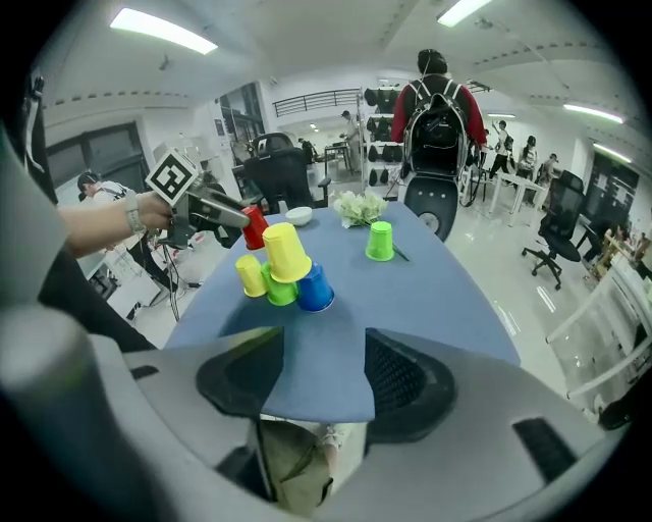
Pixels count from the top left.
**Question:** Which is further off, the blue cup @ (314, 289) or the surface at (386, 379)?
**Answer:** blue cup @ (314, 289)

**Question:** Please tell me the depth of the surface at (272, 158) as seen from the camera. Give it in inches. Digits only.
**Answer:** 36.7

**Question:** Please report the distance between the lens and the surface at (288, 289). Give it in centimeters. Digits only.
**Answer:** 29.9

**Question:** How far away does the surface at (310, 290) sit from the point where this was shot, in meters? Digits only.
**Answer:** 0.264

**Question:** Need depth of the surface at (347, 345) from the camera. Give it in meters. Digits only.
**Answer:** 0.225

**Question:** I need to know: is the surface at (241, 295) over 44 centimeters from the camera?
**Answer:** No

